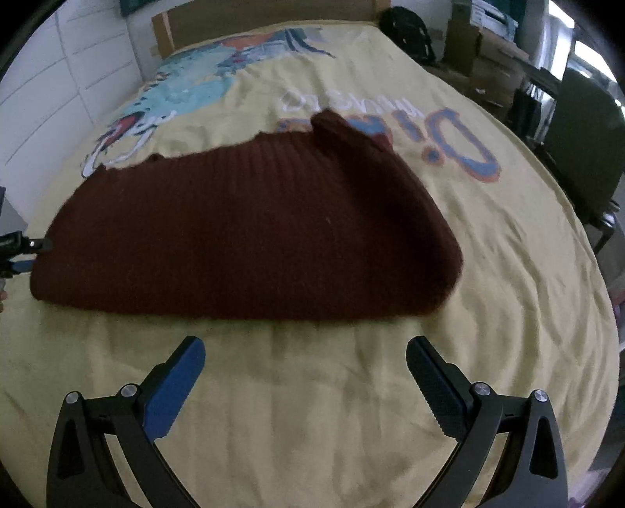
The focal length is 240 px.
From where this photo was taken, how far away is the spot at (497, 175)?

0.252 meters

From where this photo was taken, how far away is the spot at (485, 310)?

0.165 meters

From where this photo was taken, how far away is the spot at (224, 270)?

0.169 meters

From where this photo was taken, how far away is the spot at (358, 177)?

0.202 meters

